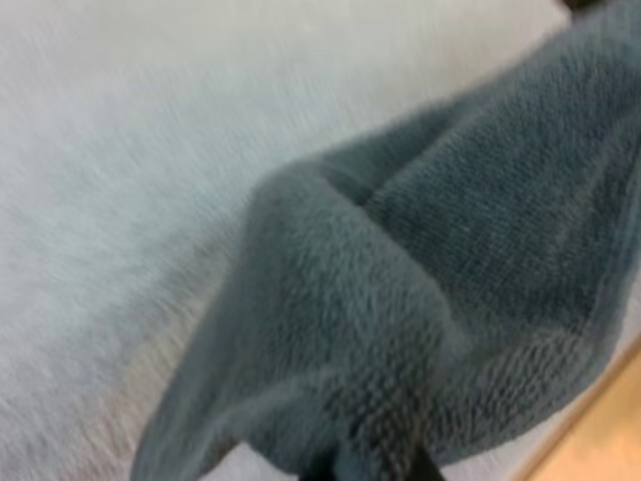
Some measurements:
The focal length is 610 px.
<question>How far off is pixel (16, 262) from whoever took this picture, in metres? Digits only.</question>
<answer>0.346</answer>
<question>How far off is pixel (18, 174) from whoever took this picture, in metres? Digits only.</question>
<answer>0.359</answer>
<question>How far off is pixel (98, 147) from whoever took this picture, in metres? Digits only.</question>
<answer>0.377</answer>
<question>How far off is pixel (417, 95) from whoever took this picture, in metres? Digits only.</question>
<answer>0.447</answer>
